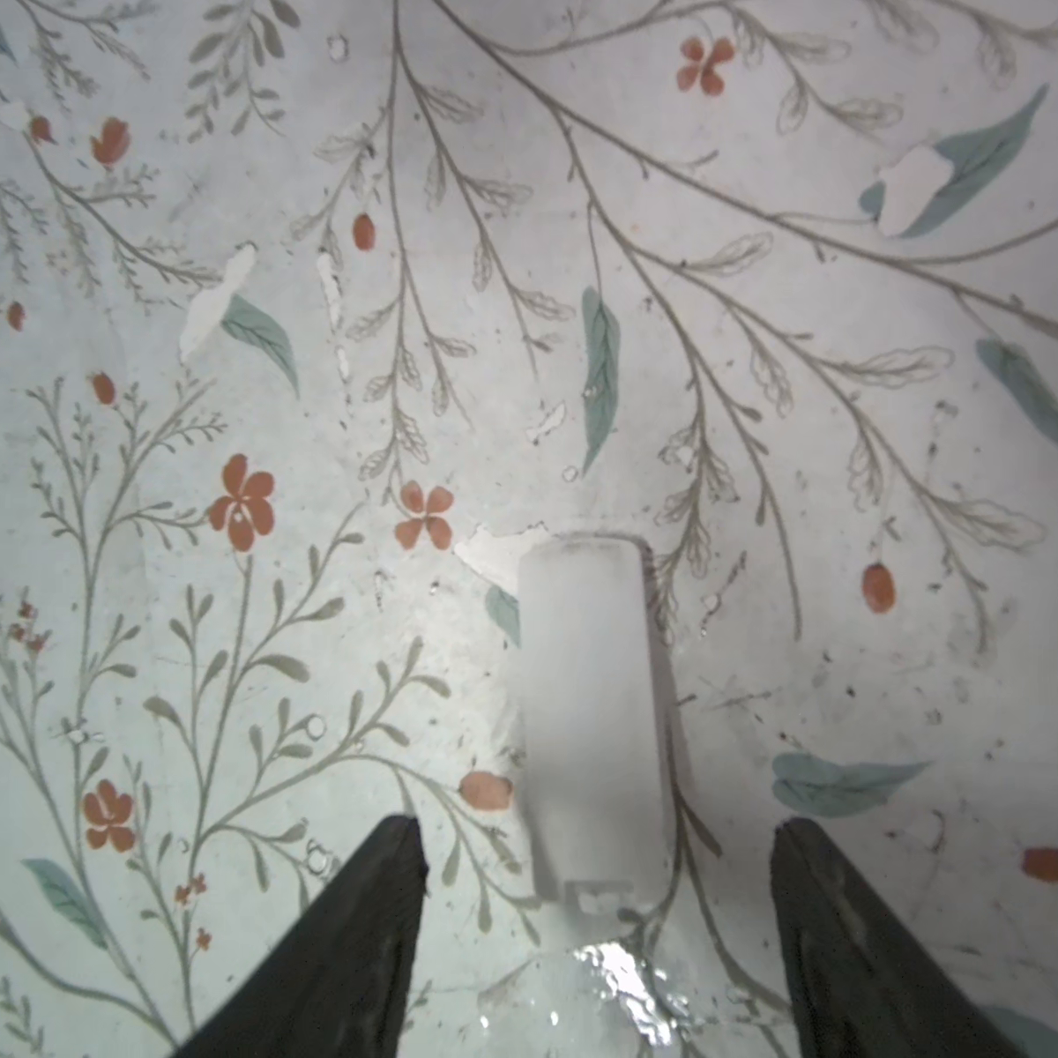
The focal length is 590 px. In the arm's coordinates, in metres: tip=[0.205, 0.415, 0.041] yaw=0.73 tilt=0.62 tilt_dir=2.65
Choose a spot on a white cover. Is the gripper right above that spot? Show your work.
White cover: at (587, 677)
Going straight down, the gripper lands at: (618, 804)
Gap right in the image: about -0.005 m
Gap up in the image: about 0.022 m
Image right, in the arm's axes = (cos(yaw), sin(yaw)) = (cos(0.73), sin(0.73)) = (0.745, 0.667)
Image up, in the arm's axes = (-sin(yaw), cos(yaw)) = (-0.667, 0.745)
Move = gap right * image right + gap up * image up = -0.005 * (0.745, 0.667) + 0.022 * (-0.667, 0.745) = (-0.018, 0.013) m
Target = tip + move = (0.205, 0.415) + (-0.018, 0.013) = (0.187, 0.428) m
Length of the move = sqrt((-0.018)^2 + 0.013^2) = 0.022 m
Lined up (within 0.02 m)? 0.022 >= 0.02, so no
